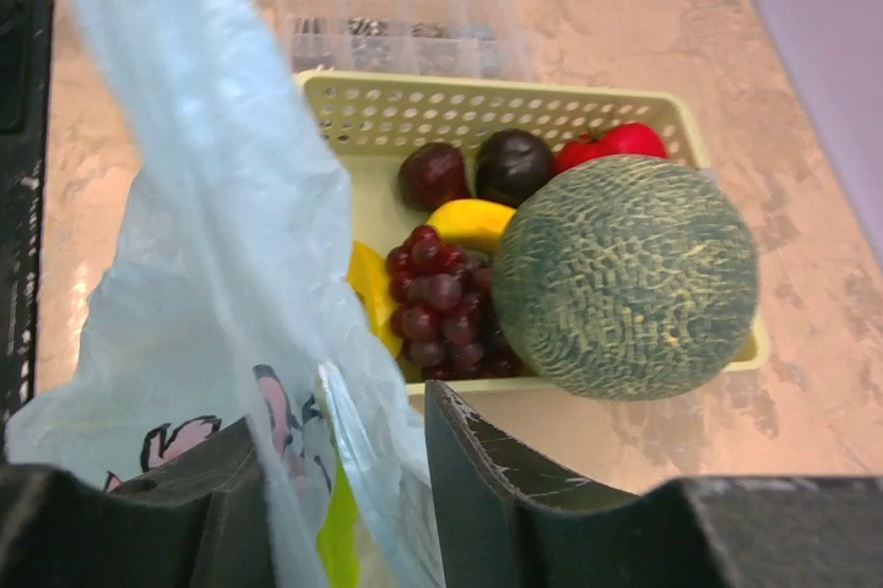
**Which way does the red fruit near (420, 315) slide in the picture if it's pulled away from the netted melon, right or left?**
Left.

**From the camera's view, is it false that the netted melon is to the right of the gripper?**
No.

